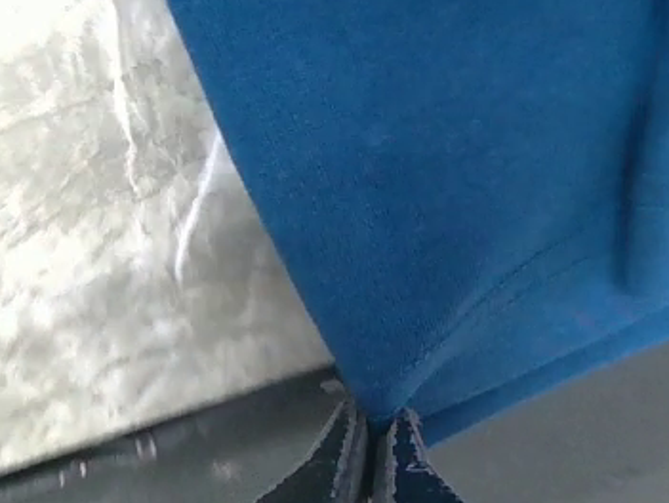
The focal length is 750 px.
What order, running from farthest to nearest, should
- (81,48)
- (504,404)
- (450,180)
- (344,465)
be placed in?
(504,404)
(450,180)
(81,48)
(344,465)

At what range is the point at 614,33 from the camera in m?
0.141

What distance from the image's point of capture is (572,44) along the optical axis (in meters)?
0.141

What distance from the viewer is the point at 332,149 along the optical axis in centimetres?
14.0

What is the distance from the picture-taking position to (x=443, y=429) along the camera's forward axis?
16.6 centimetres

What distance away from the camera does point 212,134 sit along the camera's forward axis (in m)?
0.136

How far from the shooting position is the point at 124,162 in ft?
0.439

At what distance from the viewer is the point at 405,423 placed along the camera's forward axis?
125 mm

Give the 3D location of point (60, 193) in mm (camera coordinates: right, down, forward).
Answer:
(-46, -9, 133)

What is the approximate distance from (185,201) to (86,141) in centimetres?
1.9

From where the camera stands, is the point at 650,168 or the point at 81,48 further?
the point at 650,168

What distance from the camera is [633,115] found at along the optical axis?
150 millimetres

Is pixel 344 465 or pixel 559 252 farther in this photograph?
pixel 559 252

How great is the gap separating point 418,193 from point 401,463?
0.059 m

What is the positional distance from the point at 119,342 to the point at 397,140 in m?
0.065

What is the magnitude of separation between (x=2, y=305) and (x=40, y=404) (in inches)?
0.87

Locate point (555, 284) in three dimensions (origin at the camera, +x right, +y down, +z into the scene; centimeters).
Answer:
(4.9, 0.7, 16.2)

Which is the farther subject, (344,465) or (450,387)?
(450,387)

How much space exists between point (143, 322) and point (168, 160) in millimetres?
32

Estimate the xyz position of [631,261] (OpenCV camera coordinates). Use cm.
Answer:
(6.6, 0.2, 16.0)

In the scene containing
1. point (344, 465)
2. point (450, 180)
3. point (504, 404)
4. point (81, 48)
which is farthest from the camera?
point (504, 404)

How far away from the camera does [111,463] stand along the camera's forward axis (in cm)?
15.5

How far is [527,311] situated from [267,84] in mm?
74
